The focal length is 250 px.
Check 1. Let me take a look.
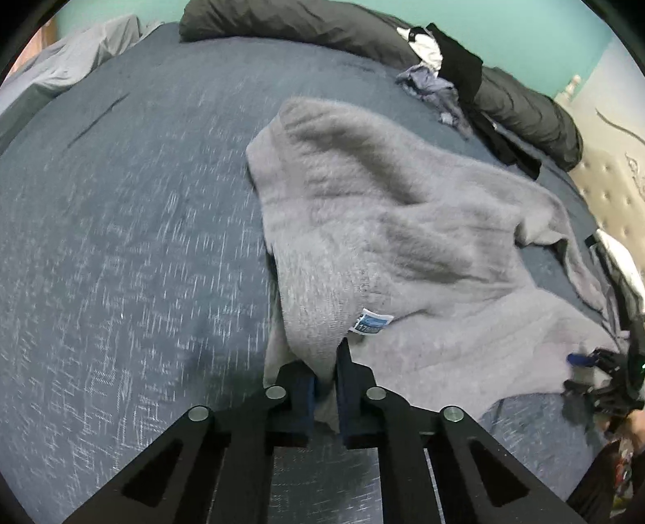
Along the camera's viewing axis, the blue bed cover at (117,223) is 160 millimetres out.
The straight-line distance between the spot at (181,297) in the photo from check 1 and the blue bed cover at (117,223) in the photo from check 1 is 98 millimetres.
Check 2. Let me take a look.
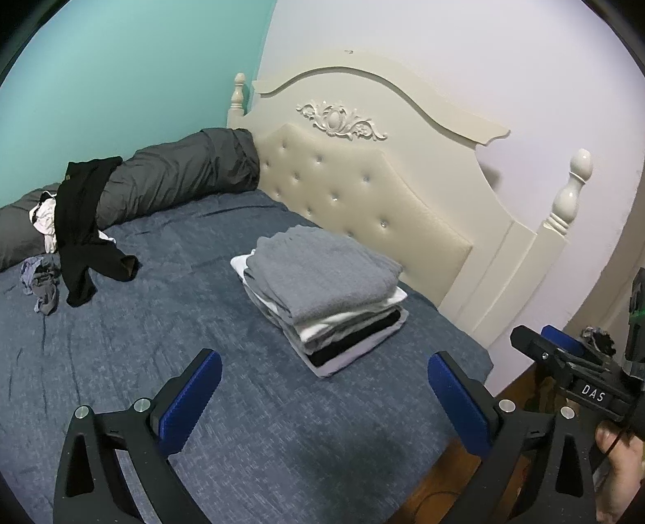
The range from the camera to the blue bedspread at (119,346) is 385 millimetres.
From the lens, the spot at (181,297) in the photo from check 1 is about 151 millimetres away.
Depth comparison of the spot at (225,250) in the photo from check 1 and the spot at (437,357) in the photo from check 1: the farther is the spot at (225,250) in the photo from check 1.
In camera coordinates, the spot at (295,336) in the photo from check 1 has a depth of 102 millimetres.
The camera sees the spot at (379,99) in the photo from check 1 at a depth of 416 millimetres.
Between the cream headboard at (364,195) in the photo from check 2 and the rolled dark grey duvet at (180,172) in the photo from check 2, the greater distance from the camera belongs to the rolled dark grey duvet.
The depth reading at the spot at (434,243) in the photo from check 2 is 606 millimetres.
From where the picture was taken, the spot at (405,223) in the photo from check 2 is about 647 millimetres away.
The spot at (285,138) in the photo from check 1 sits 191 millimetres from the camera.
